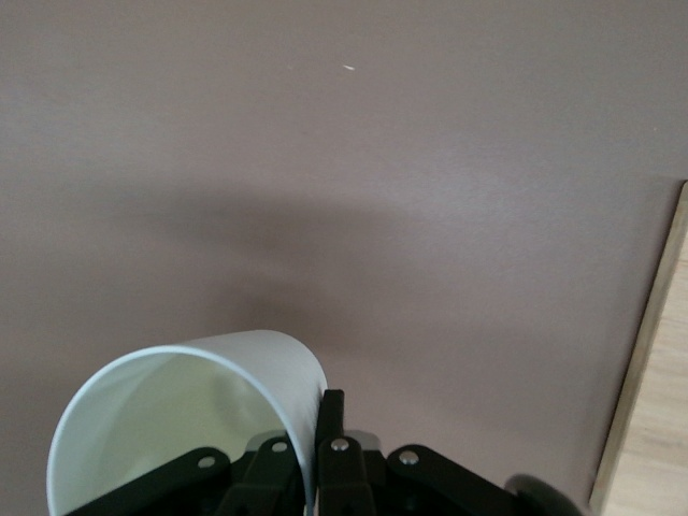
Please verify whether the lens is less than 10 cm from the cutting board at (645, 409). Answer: no
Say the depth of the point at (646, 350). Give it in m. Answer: 0.27 m
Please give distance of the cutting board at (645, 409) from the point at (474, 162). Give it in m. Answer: 0.20 m
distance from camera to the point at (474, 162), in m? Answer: 0.28 m
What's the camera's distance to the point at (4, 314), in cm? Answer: 31 cm
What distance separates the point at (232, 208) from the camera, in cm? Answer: 29 cm
